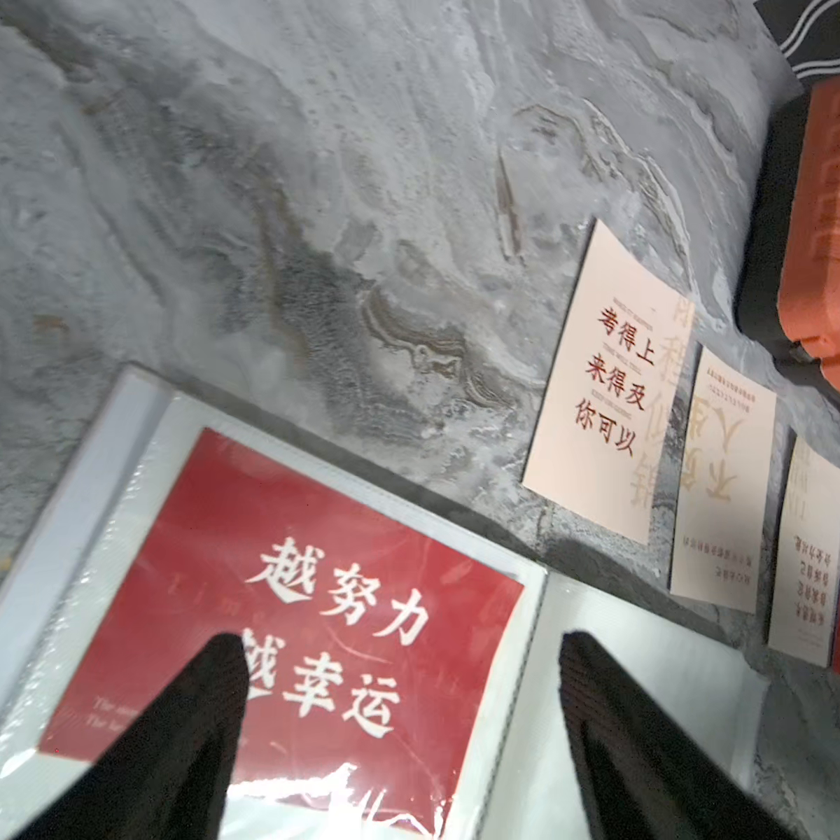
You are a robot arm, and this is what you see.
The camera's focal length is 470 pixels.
The cream card at 596,447, as compared with the red card at 368,617, is found further to the right in the image.
For the red card at 368,617 versus the cream card at 596,447 in the camera frame, the vertical direction is down.
